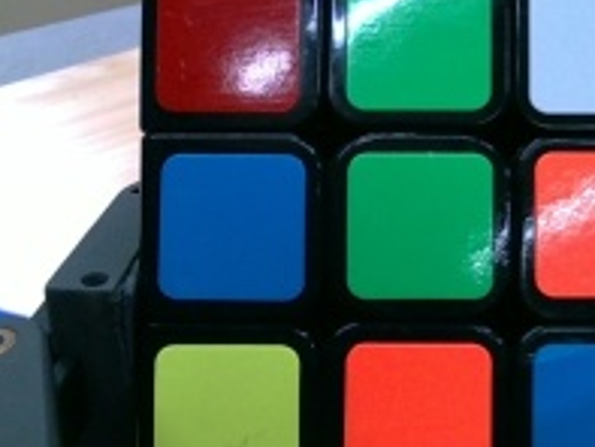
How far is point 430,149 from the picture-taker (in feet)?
0.233

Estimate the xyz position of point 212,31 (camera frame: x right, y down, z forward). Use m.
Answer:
(-0.009, -0.021, 0.072)

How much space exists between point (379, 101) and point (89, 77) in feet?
1.468

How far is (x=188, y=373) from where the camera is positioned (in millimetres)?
74

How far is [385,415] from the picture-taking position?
72mm

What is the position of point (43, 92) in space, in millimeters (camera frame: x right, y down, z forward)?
(-176, -91, 458)

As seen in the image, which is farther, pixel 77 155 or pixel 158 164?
pixel 77 155

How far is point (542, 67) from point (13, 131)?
398 millimetres

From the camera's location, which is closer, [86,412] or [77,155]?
[86,412]

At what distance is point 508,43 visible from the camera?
70mm

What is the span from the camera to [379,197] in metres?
0.072

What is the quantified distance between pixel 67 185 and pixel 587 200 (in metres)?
0.325

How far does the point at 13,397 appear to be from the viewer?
0.208 ft

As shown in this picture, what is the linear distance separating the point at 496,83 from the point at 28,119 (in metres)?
0.405

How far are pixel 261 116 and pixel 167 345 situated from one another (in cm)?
2.8

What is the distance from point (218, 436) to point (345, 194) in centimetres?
3.1

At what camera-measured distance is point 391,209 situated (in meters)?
0.072

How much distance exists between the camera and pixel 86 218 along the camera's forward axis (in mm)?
330

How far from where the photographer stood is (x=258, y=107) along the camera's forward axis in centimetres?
7.2

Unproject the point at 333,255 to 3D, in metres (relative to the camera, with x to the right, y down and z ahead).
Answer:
(0.004, 0.003, 0.073)
